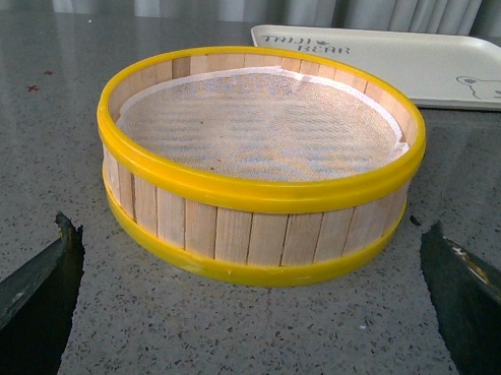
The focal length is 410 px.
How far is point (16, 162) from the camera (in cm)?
31.6
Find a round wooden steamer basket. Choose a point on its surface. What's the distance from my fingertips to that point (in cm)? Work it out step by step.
Where the fingertips would meet: pixel (247, 246), depth ≈ 10.2 cm
Round wooden steamer basket: pixel (243, 231), depth ≈ 20.3 cm
Forward = object depth − fingertip depth = 20.3 − 10.2 = 10.1 cm
Right of the fingertips ≈ 0.7 cm
Down from the fingertips ≈ 1.4 cm
Straight-line distance = √(forward² + right² + down²) = √(10.1² + 0.7² + 1.4²) = 10.2 cm
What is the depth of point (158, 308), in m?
0.206
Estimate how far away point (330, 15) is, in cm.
72.4
